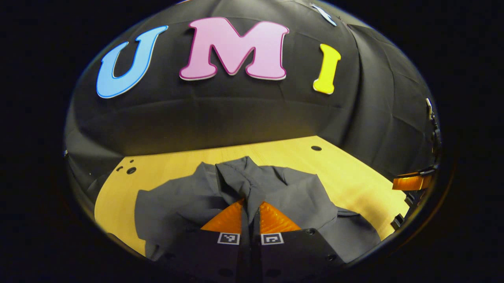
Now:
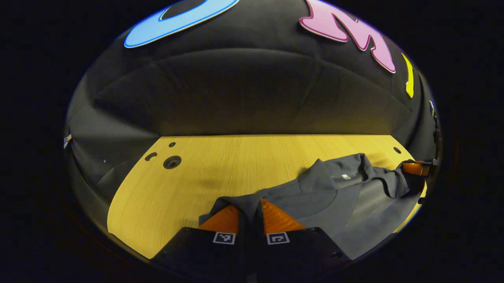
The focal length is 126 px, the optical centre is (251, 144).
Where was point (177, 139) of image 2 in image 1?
[134, 158]
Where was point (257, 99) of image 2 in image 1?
[169, 130]
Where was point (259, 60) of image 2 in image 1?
[163, 109]
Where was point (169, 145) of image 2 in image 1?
[130, 162]
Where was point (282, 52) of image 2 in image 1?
[173, 101]
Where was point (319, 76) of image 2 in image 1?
[199, 109]
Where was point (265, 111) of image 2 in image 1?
[176, 136]
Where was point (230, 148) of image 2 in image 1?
[161, 161]
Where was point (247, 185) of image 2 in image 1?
[163, 179]
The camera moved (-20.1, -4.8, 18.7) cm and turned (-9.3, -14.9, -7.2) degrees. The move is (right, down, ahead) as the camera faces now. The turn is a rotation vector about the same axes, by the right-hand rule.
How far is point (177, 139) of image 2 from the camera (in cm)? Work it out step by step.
In image 1: (134, 158)
Lens distortion: too large to triangulate
Estimated depth ≈ 35.5 cm
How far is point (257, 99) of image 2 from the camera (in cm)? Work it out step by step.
In image 1: (169, 130)
Lens distortion: too large to triangulate
Estimated depth ≈ 26.7 cm
